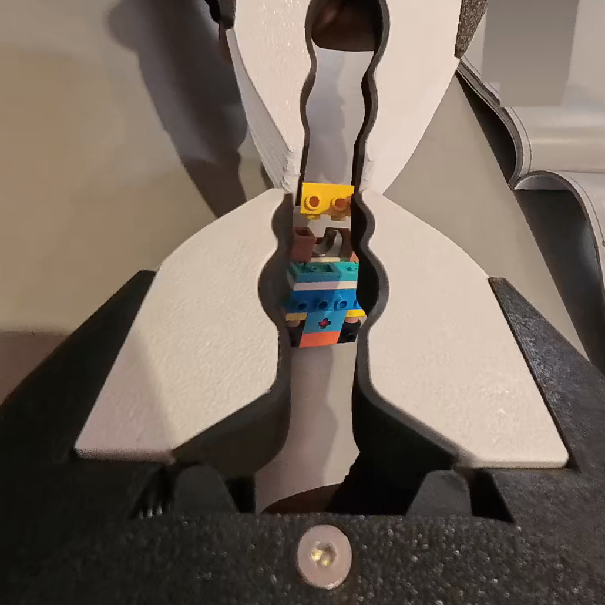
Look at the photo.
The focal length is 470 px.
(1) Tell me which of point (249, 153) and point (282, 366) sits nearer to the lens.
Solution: point (282, 366)
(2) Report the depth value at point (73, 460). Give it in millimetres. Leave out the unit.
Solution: 68
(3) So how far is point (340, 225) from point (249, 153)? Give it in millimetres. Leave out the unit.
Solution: 70
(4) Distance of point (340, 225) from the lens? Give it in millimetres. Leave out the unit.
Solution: 171
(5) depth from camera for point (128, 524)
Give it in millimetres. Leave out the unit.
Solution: 58
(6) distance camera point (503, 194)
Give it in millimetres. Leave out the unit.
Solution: 272
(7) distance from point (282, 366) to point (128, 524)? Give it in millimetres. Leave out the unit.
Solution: 30
